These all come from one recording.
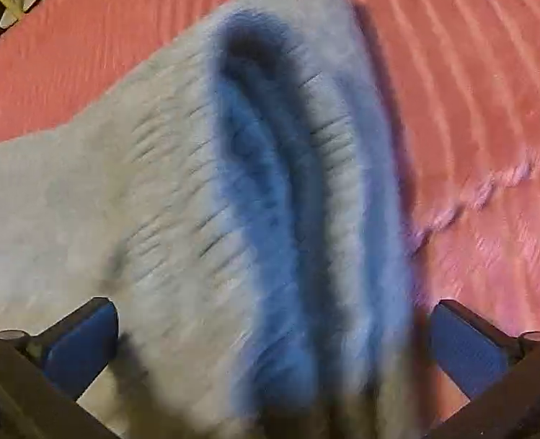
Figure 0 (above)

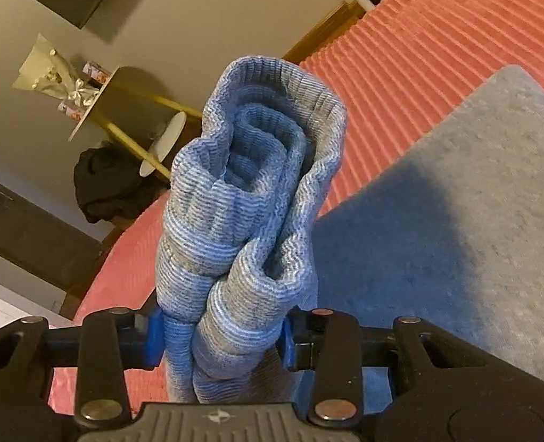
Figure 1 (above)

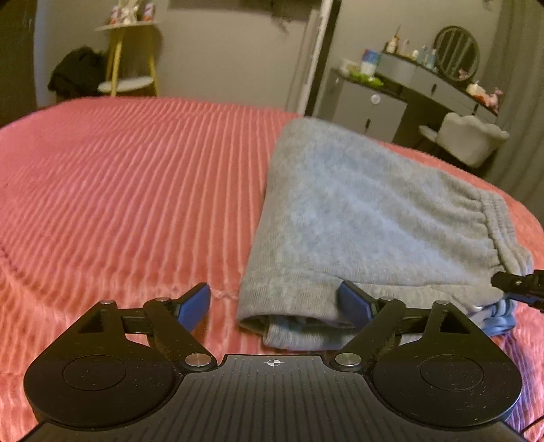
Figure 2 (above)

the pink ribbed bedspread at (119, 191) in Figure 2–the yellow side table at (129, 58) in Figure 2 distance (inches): 70.8
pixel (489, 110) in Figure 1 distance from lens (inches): 9.3
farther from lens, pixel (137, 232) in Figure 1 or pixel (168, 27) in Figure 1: pixel (168, 27) in Figure 1
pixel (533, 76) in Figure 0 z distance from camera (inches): 6.3
